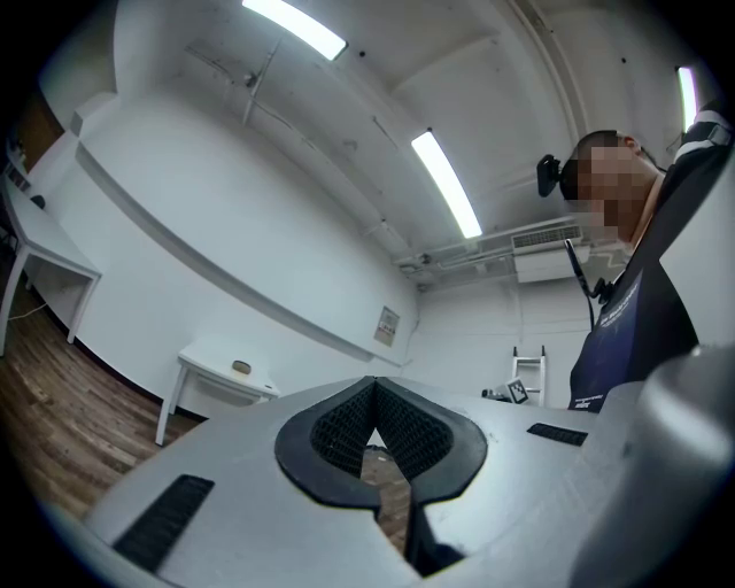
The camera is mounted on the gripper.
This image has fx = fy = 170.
The z-distance from the camera to the surface at (477, 264) is 2.8 metres.
The z-distance from the camera to the surface at (492, 179) is 1.7 metres.
The z-distance from the camera to the surface at (310, 176) is 2.2 metres.
The z-distance from the camera to the surface at (217, 248) is 1.4 metres.
The z-distance from the camera to the surface at (249, 252) is 1.6 metres.
The z-distance from the camera to the surface at (279, 163) is 1.9 metres.
A straight line from the surface at (217, 248) to the surface at (310, 176) would be 1.7 metres long.
